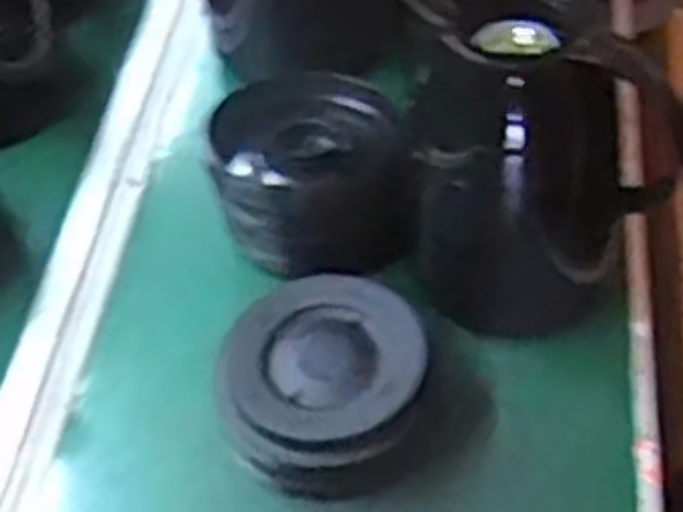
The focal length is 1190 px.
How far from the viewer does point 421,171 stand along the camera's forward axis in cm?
70.3

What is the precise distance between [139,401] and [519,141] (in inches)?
10.77

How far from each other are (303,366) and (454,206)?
132mm

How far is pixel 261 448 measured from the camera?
64.4 cm

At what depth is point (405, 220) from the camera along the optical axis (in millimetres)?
716

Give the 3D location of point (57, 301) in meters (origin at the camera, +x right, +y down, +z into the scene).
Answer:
(-0.180, 0.028, 0.779)

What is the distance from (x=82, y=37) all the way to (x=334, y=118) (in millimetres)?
305

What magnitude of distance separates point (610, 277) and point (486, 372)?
0.318 feet

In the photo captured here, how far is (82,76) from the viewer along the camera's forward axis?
35.03 inches

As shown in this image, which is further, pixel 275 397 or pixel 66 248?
pixel 66 248

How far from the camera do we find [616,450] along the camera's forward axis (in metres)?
0.664

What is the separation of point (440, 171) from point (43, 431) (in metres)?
0.272

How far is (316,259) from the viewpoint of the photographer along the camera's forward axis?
0.726 metres

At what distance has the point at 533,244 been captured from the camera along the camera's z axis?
0.706m

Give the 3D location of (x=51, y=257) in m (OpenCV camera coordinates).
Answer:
(-0.192, -0.001, 0.809)

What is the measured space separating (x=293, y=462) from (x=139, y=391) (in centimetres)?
13.5

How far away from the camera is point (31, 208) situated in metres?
0.821

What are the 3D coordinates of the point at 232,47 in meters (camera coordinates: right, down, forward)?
(-0.081, -0.156, 0.885)

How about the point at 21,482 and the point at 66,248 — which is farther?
the point at 66,248

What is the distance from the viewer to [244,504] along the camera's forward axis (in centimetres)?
66.8
